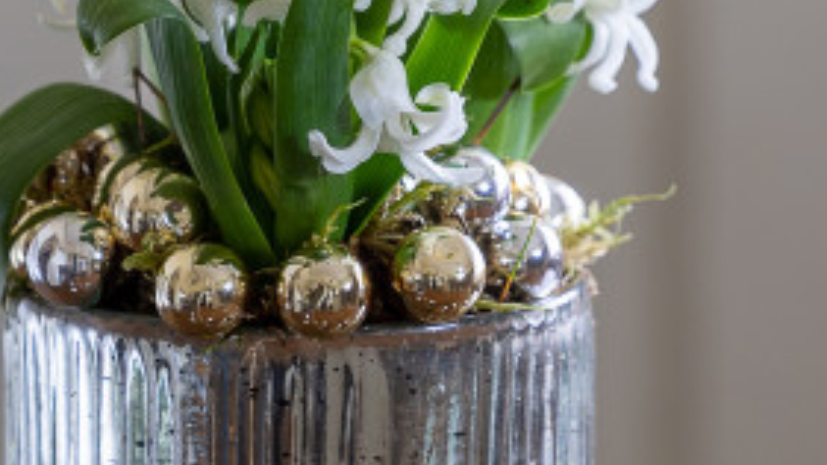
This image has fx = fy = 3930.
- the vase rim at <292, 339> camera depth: 33.3 inches
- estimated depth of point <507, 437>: 34.2 inches
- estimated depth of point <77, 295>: 34.1 inches
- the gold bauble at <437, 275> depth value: 33.4 inches
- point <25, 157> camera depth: 34.9 inches
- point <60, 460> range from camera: 34.6 inches
